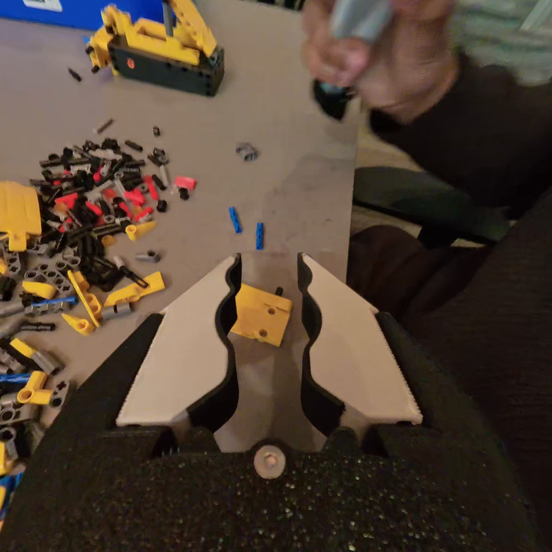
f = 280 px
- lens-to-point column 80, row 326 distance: 16 centimetres
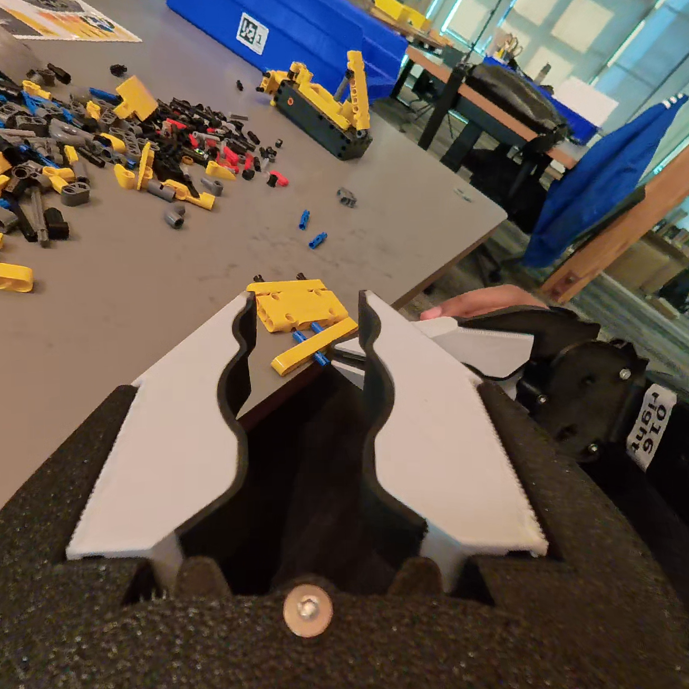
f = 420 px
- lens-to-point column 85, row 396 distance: 15 centimetres
